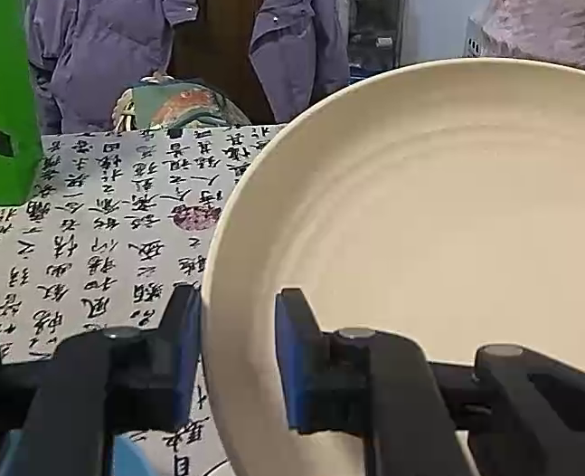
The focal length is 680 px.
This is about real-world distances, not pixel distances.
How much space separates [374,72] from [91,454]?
2151 millimetres

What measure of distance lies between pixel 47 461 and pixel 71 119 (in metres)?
1.228

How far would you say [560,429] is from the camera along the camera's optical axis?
0.074m

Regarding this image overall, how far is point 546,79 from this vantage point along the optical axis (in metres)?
0.223

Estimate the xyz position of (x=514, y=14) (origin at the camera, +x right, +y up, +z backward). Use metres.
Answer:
(0.199, 0.191, -0.551)

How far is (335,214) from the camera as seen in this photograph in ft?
0.669

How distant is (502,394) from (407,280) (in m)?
0.112

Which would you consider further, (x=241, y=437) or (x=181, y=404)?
(x=241, y=437)

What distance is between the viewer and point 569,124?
0.226 metres

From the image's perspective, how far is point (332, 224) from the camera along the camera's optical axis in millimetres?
202

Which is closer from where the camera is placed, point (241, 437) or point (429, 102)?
point (241, 437)

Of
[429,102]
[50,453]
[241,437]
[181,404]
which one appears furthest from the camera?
[429,102]

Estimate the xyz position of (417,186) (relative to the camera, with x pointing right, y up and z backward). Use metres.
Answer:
(0.040, 0.016, -0.214)

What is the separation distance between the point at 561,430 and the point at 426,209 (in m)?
0.142

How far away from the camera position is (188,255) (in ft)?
1.810

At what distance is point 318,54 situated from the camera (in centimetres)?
126.6

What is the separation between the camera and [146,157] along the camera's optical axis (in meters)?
0.673

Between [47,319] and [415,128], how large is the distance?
1.163 feet

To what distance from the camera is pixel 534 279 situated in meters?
0.204

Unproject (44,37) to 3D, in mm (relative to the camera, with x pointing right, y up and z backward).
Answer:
(-460, 364, -1155)

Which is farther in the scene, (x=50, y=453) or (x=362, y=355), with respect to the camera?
(x=362, y=355)

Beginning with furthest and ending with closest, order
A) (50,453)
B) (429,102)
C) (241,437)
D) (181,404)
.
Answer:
(429,102), (241,437), (181,404), (50,453)

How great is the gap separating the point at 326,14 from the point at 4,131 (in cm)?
82.9
